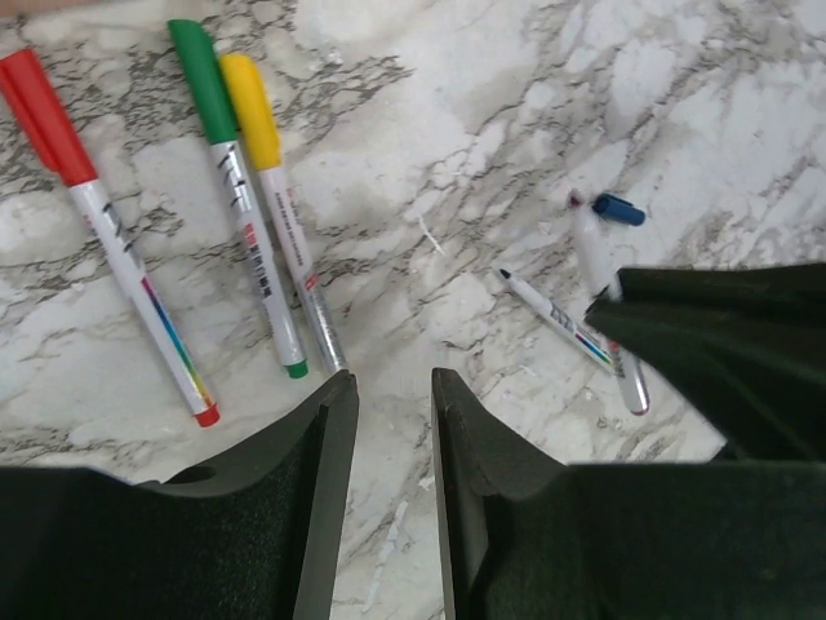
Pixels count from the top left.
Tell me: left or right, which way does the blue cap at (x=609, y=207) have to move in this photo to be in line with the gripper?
left
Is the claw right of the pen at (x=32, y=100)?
yes
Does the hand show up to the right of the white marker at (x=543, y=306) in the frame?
no
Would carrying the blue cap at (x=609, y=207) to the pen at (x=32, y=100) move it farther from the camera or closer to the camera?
closer
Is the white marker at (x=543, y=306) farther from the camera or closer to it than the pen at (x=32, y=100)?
farther
